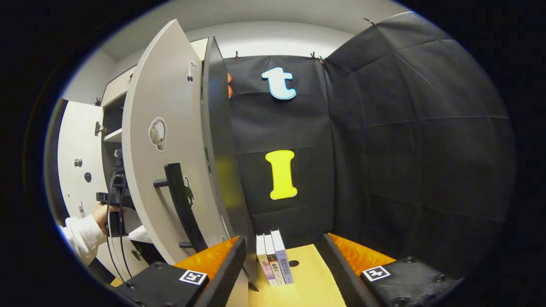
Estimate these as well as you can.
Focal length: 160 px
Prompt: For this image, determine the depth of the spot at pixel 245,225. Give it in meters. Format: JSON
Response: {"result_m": 0.530}

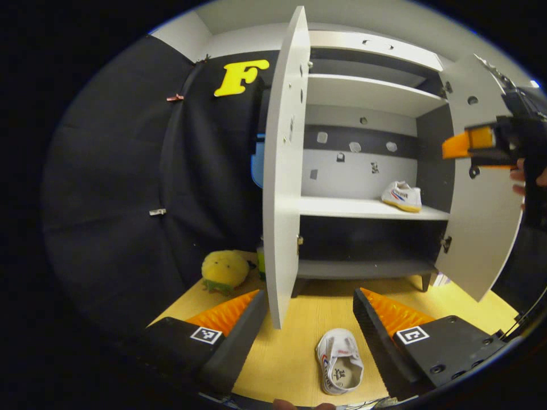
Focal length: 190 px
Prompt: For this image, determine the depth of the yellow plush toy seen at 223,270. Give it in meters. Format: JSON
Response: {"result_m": 0.591}

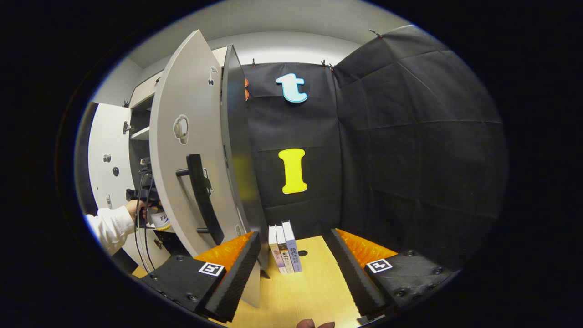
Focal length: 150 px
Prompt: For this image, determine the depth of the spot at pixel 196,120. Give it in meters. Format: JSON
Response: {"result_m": 0.212}

